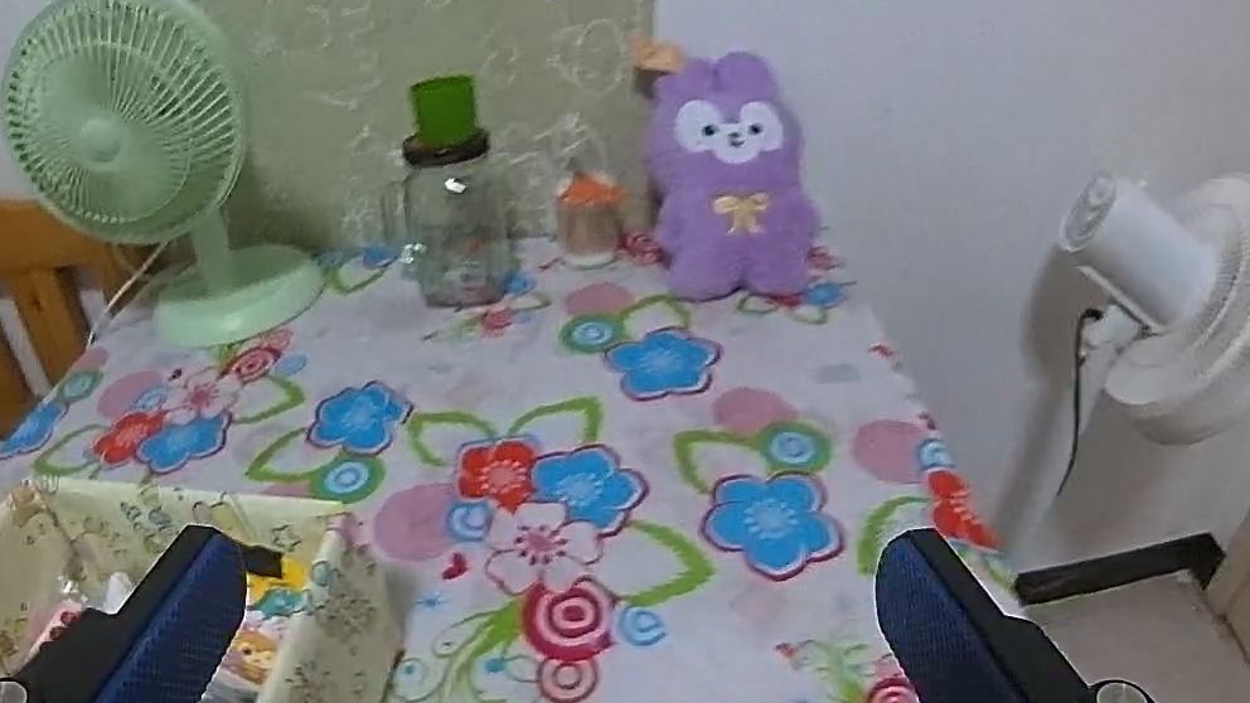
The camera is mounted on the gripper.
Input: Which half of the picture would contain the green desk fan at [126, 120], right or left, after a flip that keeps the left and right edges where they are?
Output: Left
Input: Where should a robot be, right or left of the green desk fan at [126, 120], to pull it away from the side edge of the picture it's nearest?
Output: Right
